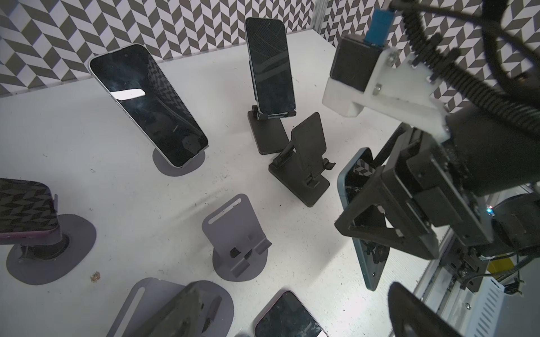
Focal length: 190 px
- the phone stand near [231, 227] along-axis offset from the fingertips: 11 centimeters
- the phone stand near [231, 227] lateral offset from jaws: 6 centimeters to the left
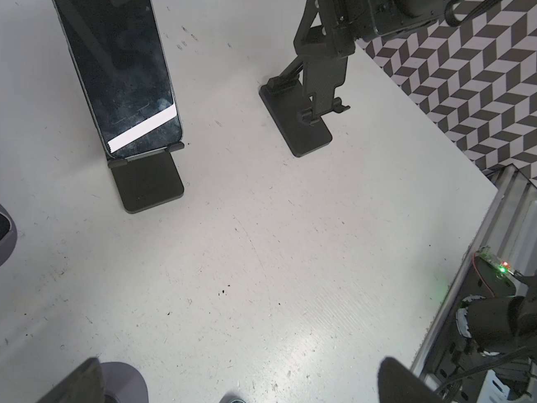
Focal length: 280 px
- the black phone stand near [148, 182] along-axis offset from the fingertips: 24 centimeters
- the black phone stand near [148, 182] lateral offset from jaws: 9 centimeters to the left
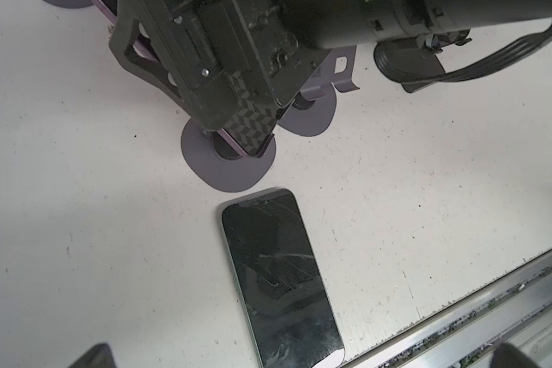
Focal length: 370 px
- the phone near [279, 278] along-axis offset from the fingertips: 17 centimeters
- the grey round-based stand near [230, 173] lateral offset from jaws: 5 centimeters to the left
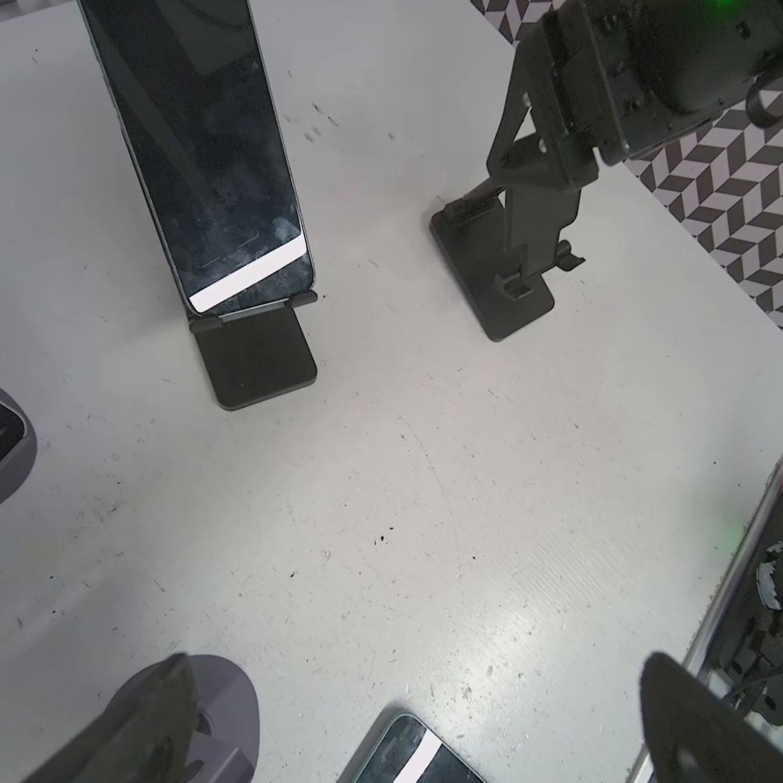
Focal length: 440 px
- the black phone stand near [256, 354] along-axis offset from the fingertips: 24 centimeters
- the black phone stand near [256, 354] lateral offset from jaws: 10 centimeters to the left
